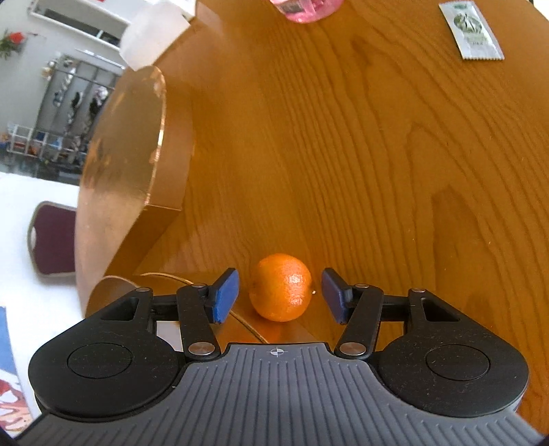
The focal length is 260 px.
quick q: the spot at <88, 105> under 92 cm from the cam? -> nope
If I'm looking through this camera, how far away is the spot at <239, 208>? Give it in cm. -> about 20.3 cm
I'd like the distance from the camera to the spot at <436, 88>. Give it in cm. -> about 12.8 cm
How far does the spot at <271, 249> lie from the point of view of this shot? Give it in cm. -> about 18.2 cm
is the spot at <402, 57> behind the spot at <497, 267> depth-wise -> yep
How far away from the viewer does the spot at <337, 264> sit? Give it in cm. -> about 15.5 cm
